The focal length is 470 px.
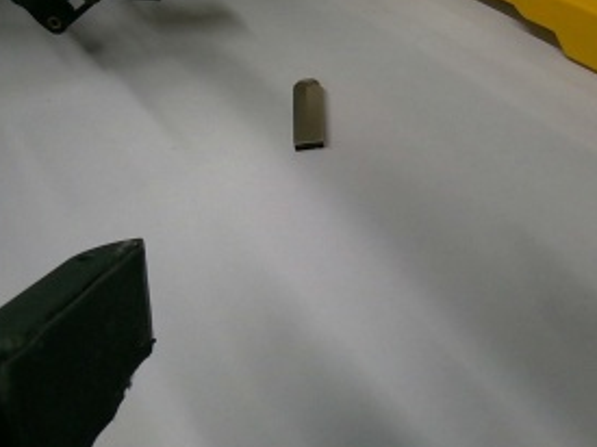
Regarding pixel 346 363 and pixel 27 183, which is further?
pixel 27 183

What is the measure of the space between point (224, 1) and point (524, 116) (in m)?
0.173

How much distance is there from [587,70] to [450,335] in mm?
132

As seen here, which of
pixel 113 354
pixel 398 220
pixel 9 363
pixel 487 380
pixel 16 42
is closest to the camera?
pixel 9 363

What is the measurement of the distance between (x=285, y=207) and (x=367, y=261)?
3.9 cm

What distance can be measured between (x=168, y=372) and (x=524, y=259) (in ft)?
0.389

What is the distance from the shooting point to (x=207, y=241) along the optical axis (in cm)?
17.5

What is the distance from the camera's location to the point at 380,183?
0.175m

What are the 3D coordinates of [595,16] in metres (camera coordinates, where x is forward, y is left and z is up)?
(0.173, -0.115, 0.080)

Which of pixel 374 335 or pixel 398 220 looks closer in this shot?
pixel 374 335

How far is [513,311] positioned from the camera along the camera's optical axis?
0.457 feet

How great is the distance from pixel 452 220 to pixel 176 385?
0.105 m

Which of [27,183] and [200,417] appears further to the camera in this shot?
[27,183]

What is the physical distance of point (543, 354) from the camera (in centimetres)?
13.1

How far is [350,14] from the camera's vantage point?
0.235 metres

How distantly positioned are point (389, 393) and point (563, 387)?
0.048 metres

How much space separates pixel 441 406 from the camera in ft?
0.424

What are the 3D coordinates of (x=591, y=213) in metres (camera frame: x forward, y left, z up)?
(0.152, -0.099, 0.003)

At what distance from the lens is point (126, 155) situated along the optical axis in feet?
0.682

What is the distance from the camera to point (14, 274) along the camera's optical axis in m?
0.183

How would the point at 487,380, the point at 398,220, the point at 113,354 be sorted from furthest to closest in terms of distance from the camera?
the point at 398,220
the point at 487,380
the point at 113,354

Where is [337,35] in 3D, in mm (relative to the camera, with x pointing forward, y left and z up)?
(228, -19, 91)

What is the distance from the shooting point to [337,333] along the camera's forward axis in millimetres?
147
